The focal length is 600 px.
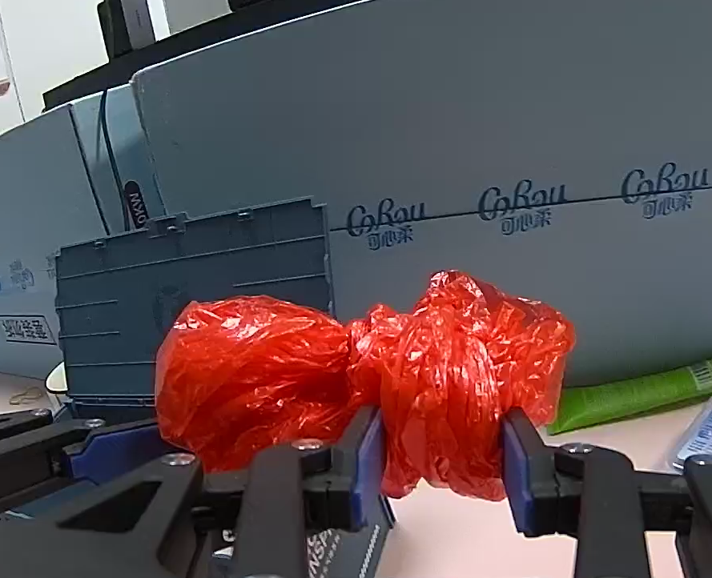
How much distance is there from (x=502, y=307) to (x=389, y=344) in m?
0.034

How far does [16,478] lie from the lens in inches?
6.09

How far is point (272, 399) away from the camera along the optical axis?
0.153 m

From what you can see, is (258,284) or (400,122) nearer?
(258,284)

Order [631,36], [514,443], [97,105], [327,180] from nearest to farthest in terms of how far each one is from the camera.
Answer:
[514,443] → [631,36] → [327,180] → [97,105]

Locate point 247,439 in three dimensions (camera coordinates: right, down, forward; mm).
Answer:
(-29, 40, 154)

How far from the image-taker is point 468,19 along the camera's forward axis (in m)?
0.313

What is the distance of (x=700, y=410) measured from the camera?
13.19 inches

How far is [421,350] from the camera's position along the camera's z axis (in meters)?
0.139

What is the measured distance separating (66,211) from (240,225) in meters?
0.260

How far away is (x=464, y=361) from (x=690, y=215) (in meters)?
0.260

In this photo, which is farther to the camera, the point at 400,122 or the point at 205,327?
the point at 400,122

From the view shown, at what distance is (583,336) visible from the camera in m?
0.374

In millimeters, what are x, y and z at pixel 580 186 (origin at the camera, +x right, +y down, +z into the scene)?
(132, -61, 333)

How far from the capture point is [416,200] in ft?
1.217

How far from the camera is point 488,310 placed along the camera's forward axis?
0.510 ft

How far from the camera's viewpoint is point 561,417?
365 mm

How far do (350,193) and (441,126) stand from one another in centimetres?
7.5

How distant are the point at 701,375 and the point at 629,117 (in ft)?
0.574

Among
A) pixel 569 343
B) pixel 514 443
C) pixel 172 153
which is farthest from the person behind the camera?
pixel 172 153

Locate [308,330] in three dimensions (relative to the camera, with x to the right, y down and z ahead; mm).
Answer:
(-13, 11, 159)

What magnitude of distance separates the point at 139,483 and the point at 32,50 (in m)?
2.847

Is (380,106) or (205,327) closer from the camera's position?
(205,327)
